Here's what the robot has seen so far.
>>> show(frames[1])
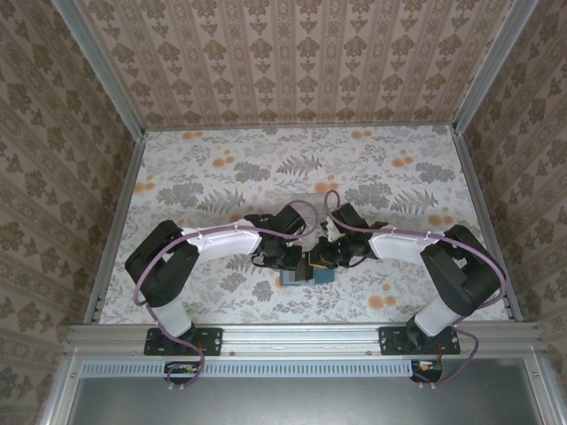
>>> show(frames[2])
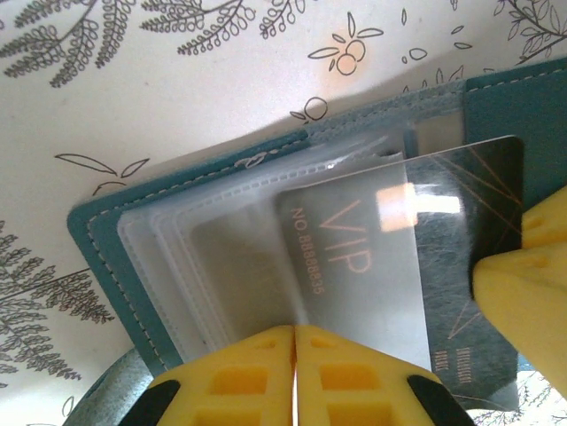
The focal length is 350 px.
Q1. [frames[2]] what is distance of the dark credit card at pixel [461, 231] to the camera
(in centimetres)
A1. 8.6

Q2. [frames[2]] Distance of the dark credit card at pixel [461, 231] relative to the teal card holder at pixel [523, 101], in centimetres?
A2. 3.6

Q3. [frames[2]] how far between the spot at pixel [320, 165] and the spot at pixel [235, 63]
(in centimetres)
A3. 3.0

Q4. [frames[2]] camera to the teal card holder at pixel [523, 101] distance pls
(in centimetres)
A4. 8.6

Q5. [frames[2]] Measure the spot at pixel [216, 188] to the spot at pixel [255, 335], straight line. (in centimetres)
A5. 3.6

